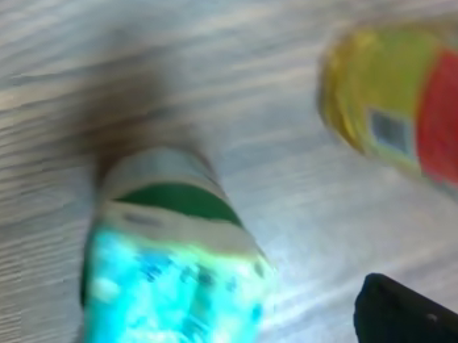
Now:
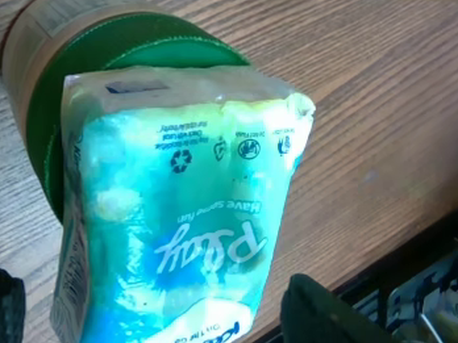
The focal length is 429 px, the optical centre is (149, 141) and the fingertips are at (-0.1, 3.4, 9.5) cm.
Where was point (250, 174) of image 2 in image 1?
[204, 298]
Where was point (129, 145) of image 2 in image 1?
[118, 253]
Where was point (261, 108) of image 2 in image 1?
[220, 255]
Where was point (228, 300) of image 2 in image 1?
out of view
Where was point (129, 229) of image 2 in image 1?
[111, 311]
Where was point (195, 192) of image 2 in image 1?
[161, 299]
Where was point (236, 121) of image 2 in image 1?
[198, 258]
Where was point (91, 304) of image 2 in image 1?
out of view
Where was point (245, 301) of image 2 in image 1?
out of view
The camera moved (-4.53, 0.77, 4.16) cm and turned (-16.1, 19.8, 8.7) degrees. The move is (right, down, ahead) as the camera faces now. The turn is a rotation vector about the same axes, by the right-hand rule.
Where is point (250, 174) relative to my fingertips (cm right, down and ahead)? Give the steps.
In image 1: (204, 298)
Lens distortion: small
Corrected for the turn = (204, 298) rotated by (16.1, -19.8, -8.7) degrees = (68, 173)
Disparity in x = 68 − 250 = -182 px
Pixels from centre = 68 − 149 = -81 px
Depth = (focal length × move right − pixels from centre × move ahead) ÷ disparity = (429 × (-4.53) − (-81) × 4.16) ÷ (-182) = (-1943.37 − (-336.96)) ÷ (-182) = -1606.41 ÷ (-182) = 8.8 cm
Right of the camera = (x − centre x) × depth ÷ focal length = (250 − 149) × 8.8 ÷ 429 = 2.1 cm
Down from the camera = (y − centre y) × depth ÷ focal length = (174 − 141) × 8.8 ÷ 429 = 0.7 cm
Offset = (right, down, depth) − fingertips = (2.1, 0.7, 8.8) − (-0.1, 3.4, 9.5) = (2.2, -2.7, -0.7) cm
Between the fingers? no
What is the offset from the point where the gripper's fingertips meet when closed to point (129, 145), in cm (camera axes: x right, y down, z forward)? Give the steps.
In image 1: (118, 253)
Lens distortion: small
Corrected for the turn = (118, 253) rotated by (16.1, -19.8, -8.7) degrees = (-28, 149)
Disparity in x = -28 − 129 = -157 px
Pixels from centre = -28 − 149 = -177 px
Depth = (focal length × move right − pixels from centre × move ahead) ÷ disparity = (429 × (-4.53) − (-177) × 4.16) ÷ (-157) = (-1943.37 − (-736.32)) ÷ (-157) = -1207.05 ÷ (-157) = 7.7 cm
Right of the camera = (x − centre x) × depth ÷ focal length = (129 − 149) × 7.7 ÷ 429 = -0.4 cm
Down from the camera = (y − centre y) × depth ÷ focal length = (145 − 141) × 7.7 ÷ 429 = 0.1 cm
Offset = (right, down, depth) − fingertips = (-0.4, 0.1, 7.7) − (-0.1, 3.4, 9.5) = (-0.3, -3.3, -1.8) cm
Between the fingers? no
